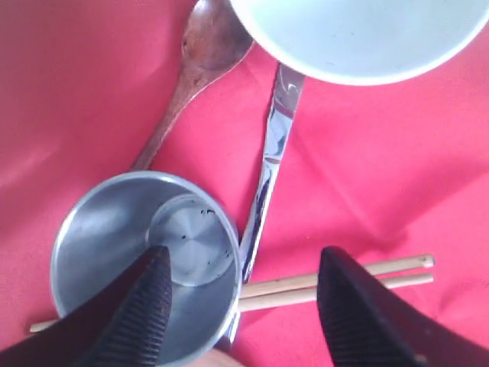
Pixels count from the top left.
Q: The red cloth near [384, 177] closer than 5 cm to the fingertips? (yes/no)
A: no
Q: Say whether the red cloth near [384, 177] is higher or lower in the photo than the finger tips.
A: higher
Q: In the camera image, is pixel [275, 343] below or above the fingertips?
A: below
